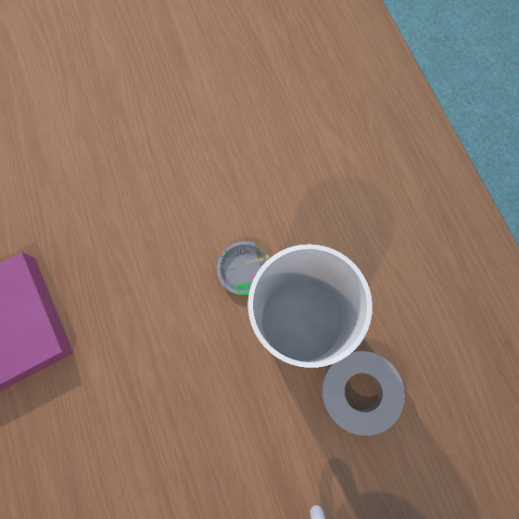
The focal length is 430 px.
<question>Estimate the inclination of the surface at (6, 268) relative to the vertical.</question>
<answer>90 deg</answer>
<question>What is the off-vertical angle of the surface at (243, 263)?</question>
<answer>90 deg</answer>
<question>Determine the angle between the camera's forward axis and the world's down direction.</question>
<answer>14 deg</answer>
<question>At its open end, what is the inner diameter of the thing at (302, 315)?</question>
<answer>7.4 cm</answer>
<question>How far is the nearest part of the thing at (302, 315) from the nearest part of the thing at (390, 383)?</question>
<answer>0.6 cm</answer>
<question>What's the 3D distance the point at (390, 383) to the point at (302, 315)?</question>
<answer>9.4 cm</answer>
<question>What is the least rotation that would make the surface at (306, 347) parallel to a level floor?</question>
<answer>0 deg</answer>
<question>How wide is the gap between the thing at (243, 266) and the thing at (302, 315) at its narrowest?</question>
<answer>0.7 cm</answer>
